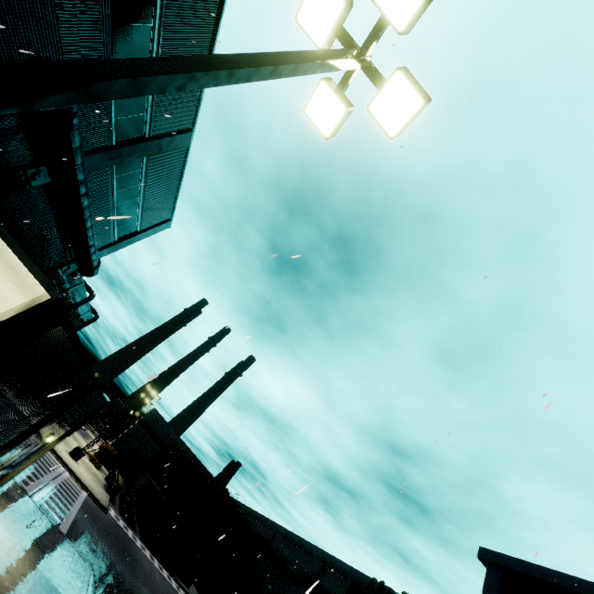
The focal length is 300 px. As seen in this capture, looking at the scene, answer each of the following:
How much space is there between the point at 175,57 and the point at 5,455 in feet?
35.8

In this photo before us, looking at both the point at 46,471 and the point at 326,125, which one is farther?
the point at 46,471

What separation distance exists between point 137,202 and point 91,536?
2235 cm

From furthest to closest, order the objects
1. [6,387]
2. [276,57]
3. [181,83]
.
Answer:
[6,387], [276,57], [181,83]

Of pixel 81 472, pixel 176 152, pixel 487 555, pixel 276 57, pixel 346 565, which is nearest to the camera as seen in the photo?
pixel 276 57

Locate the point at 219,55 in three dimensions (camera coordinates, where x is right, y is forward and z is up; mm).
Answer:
(-724, 2773, 2258)

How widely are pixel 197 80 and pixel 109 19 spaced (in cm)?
1013

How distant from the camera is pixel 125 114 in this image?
39.8 ft

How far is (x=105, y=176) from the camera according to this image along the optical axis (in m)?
14.0

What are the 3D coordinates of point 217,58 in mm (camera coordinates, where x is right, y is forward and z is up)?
(-733, 2742, 2198)

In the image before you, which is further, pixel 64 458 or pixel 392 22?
pixel 64 458

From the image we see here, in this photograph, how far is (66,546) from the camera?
14812 millimetres

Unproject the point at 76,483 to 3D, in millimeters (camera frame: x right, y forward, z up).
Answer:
(-20201, 27219, -17054)

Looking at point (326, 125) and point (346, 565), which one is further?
point (346, 565)

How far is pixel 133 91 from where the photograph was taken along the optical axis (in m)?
2.29

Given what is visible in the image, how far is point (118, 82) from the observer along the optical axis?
2.16m

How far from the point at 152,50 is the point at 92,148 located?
14.9 ft

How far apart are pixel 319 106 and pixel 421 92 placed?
1.73 metres

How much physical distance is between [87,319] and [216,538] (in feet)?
182

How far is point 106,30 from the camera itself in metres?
9.06

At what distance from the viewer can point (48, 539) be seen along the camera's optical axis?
1372cm

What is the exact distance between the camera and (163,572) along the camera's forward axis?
31031 mm

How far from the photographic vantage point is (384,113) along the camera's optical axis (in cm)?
462
